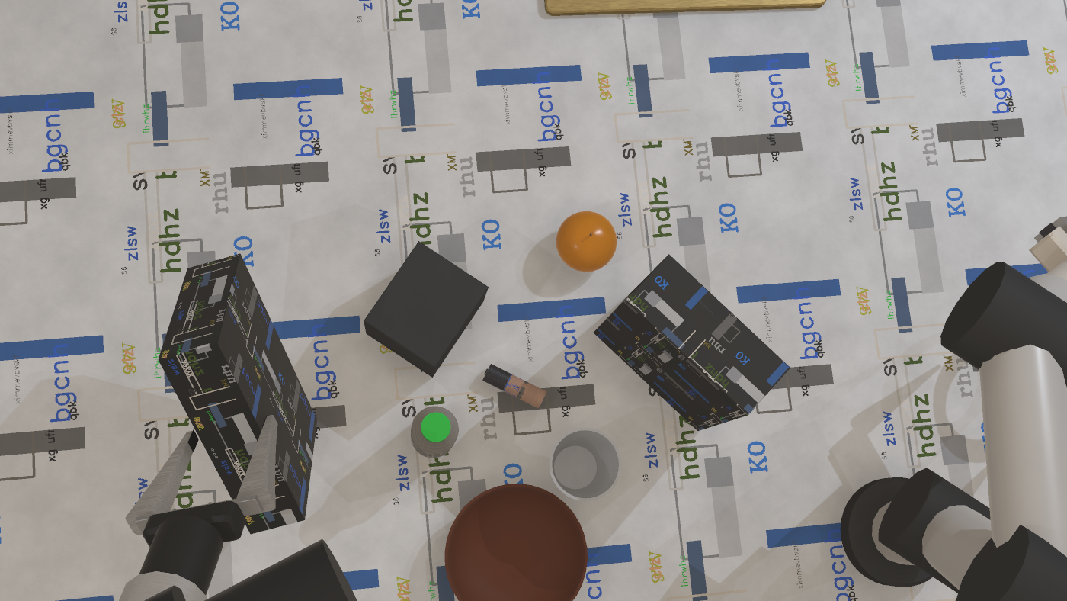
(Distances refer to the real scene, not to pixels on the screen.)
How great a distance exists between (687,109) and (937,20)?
33.8cm

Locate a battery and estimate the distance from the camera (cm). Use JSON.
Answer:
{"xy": [514, 386], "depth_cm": 141.4}

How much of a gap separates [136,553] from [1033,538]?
897 mm

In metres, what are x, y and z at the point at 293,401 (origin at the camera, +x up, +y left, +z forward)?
(-0.104, 0.249, 1.317)

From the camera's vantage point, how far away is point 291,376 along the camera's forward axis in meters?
1.336

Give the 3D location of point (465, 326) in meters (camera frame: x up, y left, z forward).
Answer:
(-0.029, 0.075, 1.410)

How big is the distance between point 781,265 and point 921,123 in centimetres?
25.3

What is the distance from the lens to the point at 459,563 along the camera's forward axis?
1.379 metres

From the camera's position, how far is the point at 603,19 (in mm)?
1521

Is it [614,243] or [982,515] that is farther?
[614,243]

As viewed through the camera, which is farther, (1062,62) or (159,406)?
(1062,62)

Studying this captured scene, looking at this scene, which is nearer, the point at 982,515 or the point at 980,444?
the point at 982,515

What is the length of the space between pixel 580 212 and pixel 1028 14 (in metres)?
0.634

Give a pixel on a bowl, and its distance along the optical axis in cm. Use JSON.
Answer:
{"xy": [516, 547], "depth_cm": 140.0}

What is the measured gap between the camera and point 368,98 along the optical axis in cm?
147.5

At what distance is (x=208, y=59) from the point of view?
4.803 feet

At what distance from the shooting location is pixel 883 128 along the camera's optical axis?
153.4 cm

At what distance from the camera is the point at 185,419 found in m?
1.392

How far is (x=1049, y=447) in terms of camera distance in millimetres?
1057
